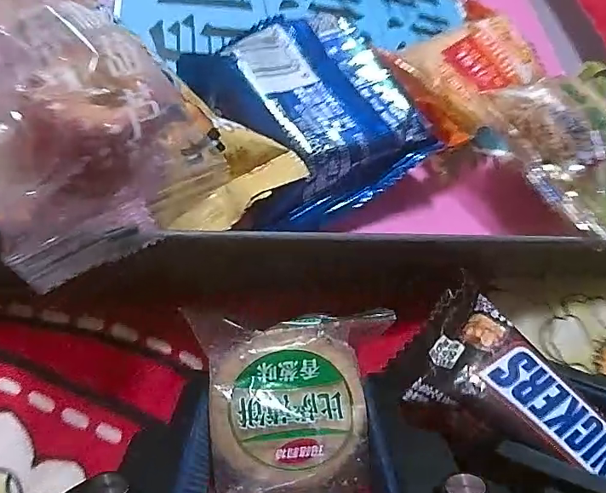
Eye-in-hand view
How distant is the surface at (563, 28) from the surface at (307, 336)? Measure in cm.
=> It comes to 25.7 cm.
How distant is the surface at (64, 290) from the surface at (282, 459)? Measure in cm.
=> It comes to 6.7 cm.
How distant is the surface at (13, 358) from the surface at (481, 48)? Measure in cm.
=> It comes to 19.3 cm.
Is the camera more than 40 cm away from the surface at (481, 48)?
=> no
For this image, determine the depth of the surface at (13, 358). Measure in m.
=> It's roughly 0.114 m from the lens.
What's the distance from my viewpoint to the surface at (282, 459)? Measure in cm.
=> The depth is 9.7 cm.
